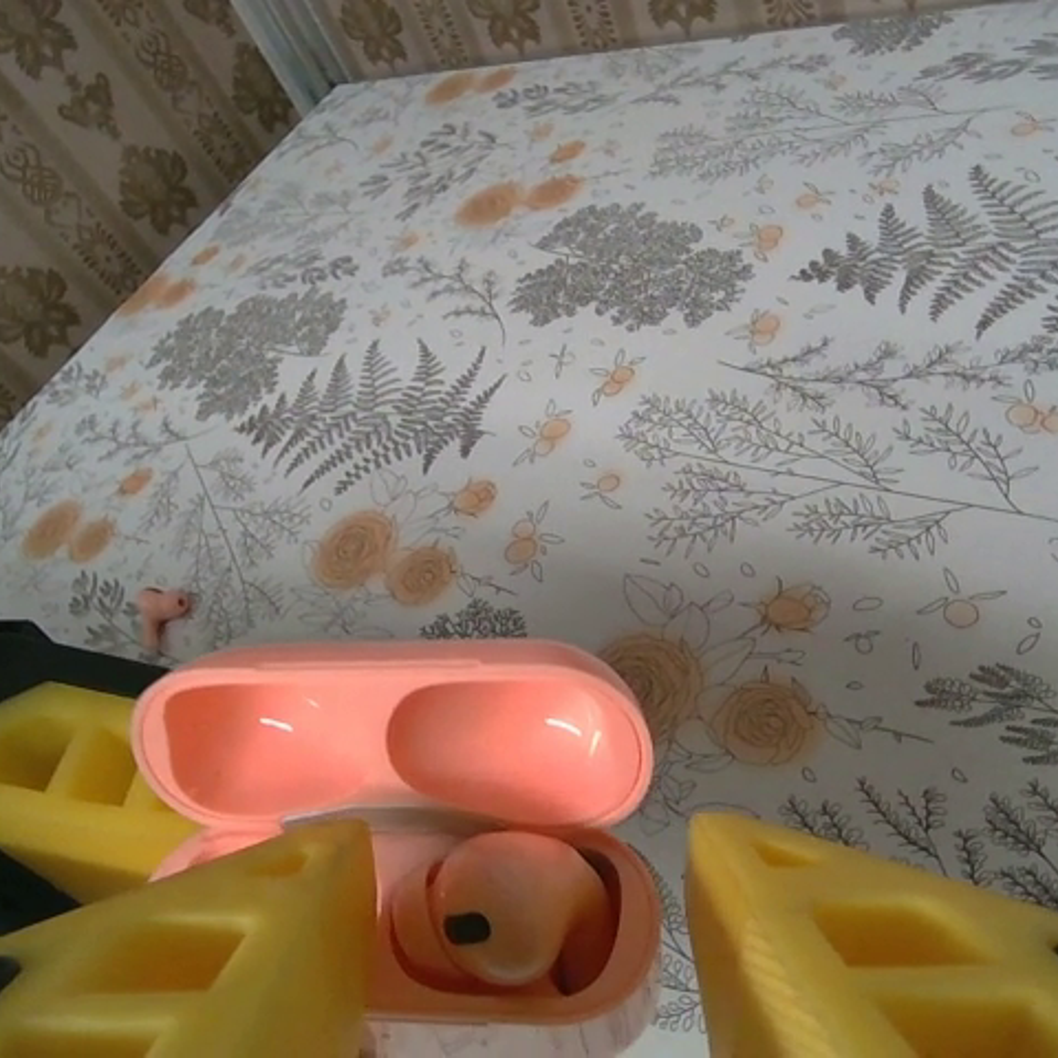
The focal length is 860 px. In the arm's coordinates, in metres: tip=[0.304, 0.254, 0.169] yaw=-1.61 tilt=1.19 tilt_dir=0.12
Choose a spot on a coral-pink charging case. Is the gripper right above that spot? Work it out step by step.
Coral-pink charging case: pixel (400, 746)
Spot straight below the gripper: (530, 856)
Offset right in the image ≈ -0.011 m
Offset up in the image ≈ 0.011 m
Image right, in the arm's axes = (cos(yaw), sin(yaw)) = (cos(-1.61), sin(-1.61)) = (-0.039, -0.999)
Image up, in the arm's axes = (-sin(yaw), cos(yaw)) = (0.999, -0.039)
Move = offset right × image right + offset up × image up = -0.011 × (-0.039, -0.999) + 0.011 × (0.999, -0.039) = (0.011, 0.011) m
Target = tip + move = (0.304, 0.254) + (0.011, 0.011) = (0.315, 0.265) m
Distance to move = √(0.011² + 0.011²) = 0.016 m
Lined up (within 0.02 m)? 0.016 < 0.02, so yes
